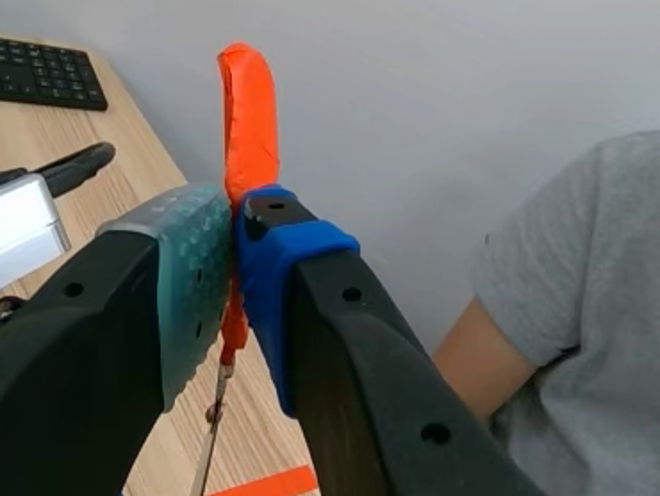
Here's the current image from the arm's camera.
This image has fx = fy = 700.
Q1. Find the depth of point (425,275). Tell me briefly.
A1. 1035 millimetres.

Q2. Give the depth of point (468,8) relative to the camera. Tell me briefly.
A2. Roughly 836 millimetres.

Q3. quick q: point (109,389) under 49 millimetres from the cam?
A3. No.

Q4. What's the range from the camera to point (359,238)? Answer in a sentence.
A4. It's about 1017 millimetres away.

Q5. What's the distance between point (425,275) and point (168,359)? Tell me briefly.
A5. Best guess: 940 millimetres.

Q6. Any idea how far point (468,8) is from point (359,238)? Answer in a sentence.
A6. My estimate is 354 millimetres.

